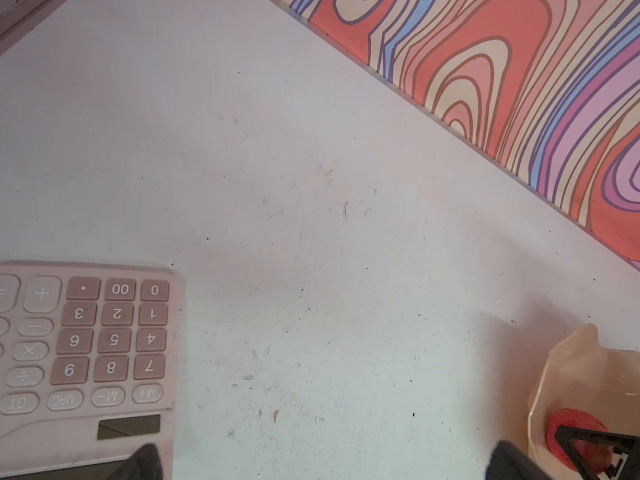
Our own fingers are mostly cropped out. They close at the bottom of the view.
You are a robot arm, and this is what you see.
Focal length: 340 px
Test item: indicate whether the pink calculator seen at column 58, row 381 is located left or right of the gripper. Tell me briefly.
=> Easy: left.
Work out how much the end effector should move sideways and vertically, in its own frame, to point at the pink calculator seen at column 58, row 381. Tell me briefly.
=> Go 15cm to the left and 6cm down.
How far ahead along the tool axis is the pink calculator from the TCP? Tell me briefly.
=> About 9cm.
